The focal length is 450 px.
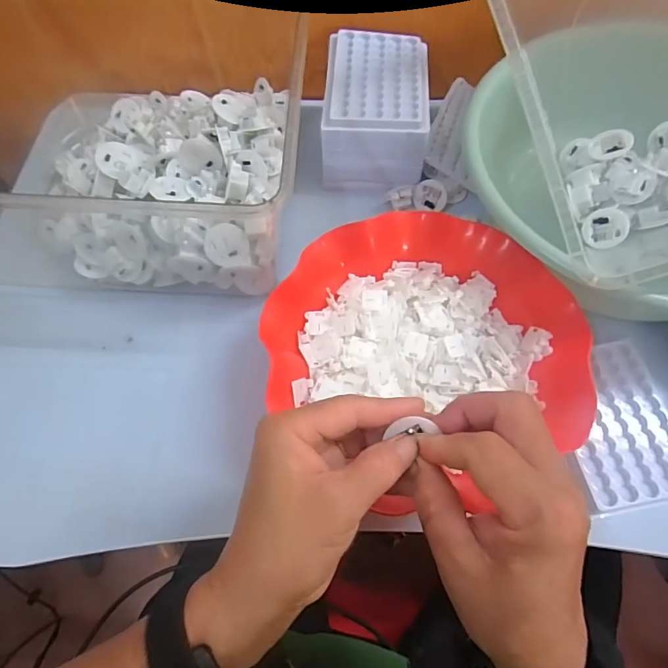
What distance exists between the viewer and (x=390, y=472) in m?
0.213

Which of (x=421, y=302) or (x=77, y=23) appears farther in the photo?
(x=77, y=23)

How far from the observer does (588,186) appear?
1.227ft

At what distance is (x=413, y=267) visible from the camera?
38.3cm

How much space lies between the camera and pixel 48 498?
334 millimetres

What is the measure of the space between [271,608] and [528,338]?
258 mm

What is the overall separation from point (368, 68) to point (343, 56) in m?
0.028

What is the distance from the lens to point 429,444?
0.225 meters

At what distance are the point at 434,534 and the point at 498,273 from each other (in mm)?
226

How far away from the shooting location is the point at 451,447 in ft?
0.696

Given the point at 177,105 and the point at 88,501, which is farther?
the point at 177,105

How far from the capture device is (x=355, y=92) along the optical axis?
16.11 inches

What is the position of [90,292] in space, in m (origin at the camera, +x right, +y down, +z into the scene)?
(-0.214, -0.037, 0.395)

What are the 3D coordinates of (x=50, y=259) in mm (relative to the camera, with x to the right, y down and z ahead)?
(-259, -68, 410)

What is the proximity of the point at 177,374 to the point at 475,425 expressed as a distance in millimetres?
250

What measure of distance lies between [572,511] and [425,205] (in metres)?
0.331

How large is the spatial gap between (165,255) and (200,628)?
274 mm

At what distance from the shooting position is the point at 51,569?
91.1cm

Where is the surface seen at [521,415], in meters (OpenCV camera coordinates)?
(0.089, 0.038, 0.212)

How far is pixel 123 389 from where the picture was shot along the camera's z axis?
370 mm

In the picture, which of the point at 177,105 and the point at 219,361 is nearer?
the point at 219,361
